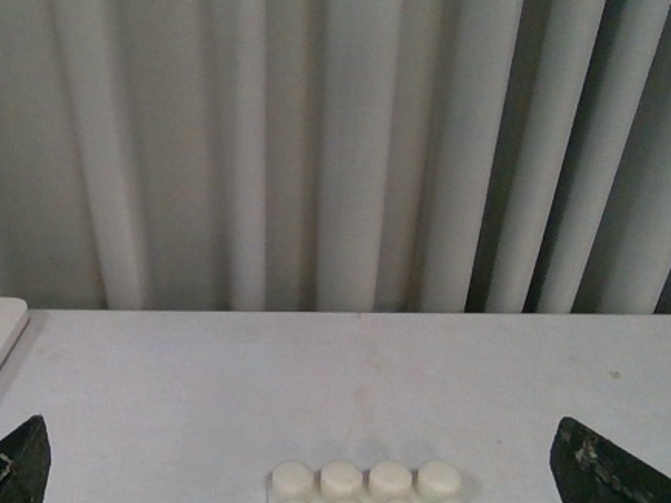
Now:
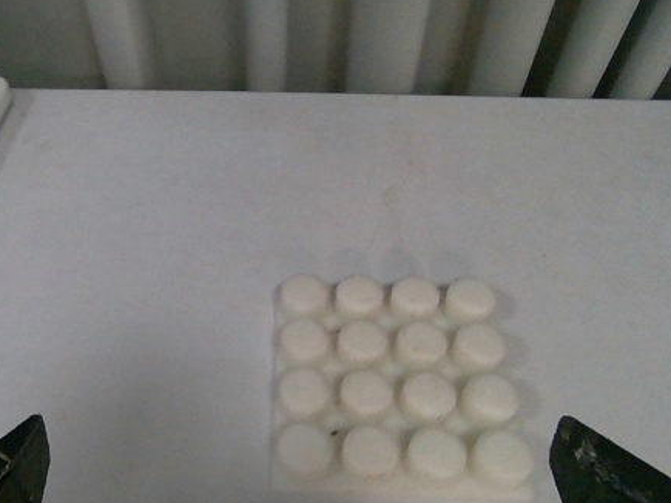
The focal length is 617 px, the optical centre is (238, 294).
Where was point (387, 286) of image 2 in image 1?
[365, 471]
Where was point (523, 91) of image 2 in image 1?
[465, 309]
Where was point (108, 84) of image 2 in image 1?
[112, 306]
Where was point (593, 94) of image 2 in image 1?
[522, 310]
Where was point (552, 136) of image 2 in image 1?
[493, 343]
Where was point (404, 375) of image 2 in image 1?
out of view
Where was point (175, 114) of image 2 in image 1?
[171, 330]
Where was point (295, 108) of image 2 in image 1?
[275, 324]
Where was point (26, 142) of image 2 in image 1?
[41, 353]
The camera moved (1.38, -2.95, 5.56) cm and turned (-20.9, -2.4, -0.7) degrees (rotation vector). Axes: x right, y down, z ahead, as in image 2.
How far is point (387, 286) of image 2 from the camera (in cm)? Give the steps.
In image 1: (365, 471)
Lens distortion: small
Without the rotation = (365, 471) rotated by (20.9, 2.4, 0.7) degrees = (387, 243)
Disparity in y = 243 - 286 = -43 px
Pixels from centre = 243 - 294 = -51 px
Depth = (focal length * move down - pixels from centre * move ahead) / disparity = (617 * (-2.95) - (-51) * 5.56) / (-43) = (-1820.15 - (-283.56)) / (-43) = -1536.59 / (-43) = 35.7 cm
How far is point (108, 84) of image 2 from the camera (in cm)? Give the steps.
In image 1: (112, 306)
Lens distortion: small
Without the rotation = (112, 306) rotated by (20.9, 2.4, 0.7) degrees = (133, 71)
Disparity in x = 133 - 108 = 25 px
Pixels from centre = 133 - 238 = -105 px
Depth = (focal length * move right - pixels from centre * move ahead) / disparity = (617 * 1.38 - (-105) * 5.56) / 25 = (851.46 - (-583.8)) / 25 = 1435.26 / 25 = 57.4 cm
